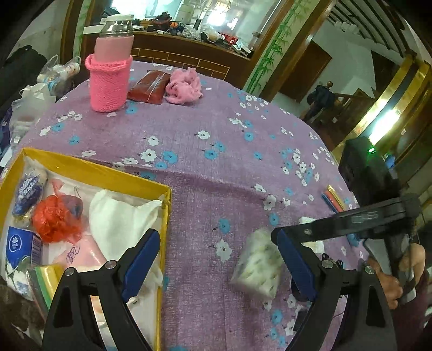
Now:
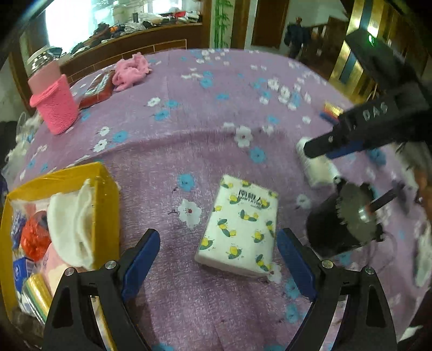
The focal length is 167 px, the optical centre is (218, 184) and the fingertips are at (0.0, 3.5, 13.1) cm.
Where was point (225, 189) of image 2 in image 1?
[257, 241]
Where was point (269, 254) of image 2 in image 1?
[276, 287]
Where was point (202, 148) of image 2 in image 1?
[239, 201]
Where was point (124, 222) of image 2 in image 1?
[169, 242]
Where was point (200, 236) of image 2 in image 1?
[228, 269]
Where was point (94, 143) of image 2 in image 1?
[141, 148]
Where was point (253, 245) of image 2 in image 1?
[270, 280]
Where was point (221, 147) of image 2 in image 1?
[253, 205]
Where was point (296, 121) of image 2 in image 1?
[304, 197]
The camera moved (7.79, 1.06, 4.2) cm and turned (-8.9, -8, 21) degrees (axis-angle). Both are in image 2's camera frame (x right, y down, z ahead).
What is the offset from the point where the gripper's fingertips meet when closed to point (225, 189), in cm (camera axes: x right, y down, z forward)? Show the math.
Match in image 1: (257, 241)
Lens distortion: too large to triangulate
Estimated depth ~ 13.7 cm
Right of the camera = (x - centre x) * depth / focal length = (225 - 218) * 13.7 / 167 = 0.6 cm
Down from the camera = (y - centre y) * depth / focal length = (189 - 184) * 13.7 / 167 = 0.4 cm
From the fingertips = (right, down, depth) - fingertips = (0.6, 0.4, 13.7) - (0.0, 3.5, 13.1) = (0.6, -3.1, 0.6) cm
Between the fingers? no
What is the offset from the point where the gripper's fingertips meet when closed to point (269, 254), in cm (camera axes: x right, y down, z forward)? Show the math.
Match in image 1: (276, 287)
Lens distortion: too large to triangulate
Estimated depth ~ 11.1 cm
Right of the camera ~ 3.8 cm
Down from the camera ~ 5.1 cm
From the fingertips = (right, down, depth) - fingertips = (3.8, 5.1, 11.1) - (0.0, 3.5, 13.1) = (3.8, 1.6, -2.0) cm
Between the fingers? maybe
